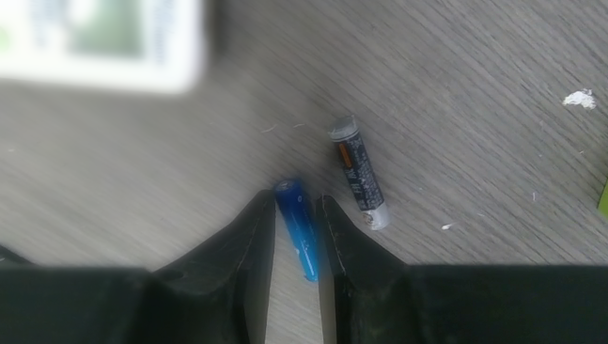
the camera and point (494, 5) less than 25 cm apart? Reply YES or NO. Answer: YES.
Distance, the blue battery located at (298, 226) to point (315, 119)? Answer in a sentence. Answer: The blue battery located at (298, 226) and point (315, 119) are 4.1 cm apart.
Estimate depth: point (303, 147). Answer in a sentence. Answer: Relative to the camera, point (303, 147) sits at a depth of 14.6 cm.
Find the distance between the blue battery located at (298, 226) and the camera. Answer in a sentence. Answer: In camera coordinates, the blue battery located at (298, 226) has a depth of 15.4 cm.
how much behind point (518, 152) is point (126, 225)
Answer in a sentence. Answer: Point (126, 225) is farther from the camera than point (518, 152) by 2.3 cm.
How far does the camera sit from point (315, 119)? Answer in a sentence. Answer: Point (315, 119) is at a depth of 14.2 cm.
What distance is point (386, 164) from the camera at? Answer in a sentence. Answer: The range from the camera to point (386, 164) is 14.8 cm.
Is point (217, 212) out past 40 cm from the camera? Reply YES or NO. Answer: NO.
